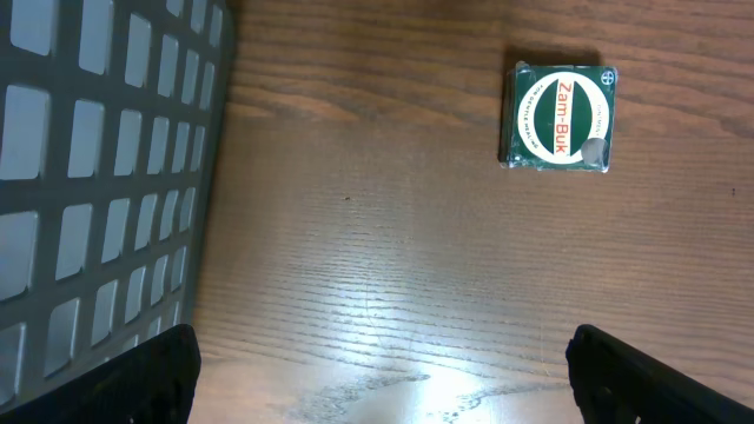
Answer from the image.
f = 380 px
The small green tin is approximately 65mm in width.
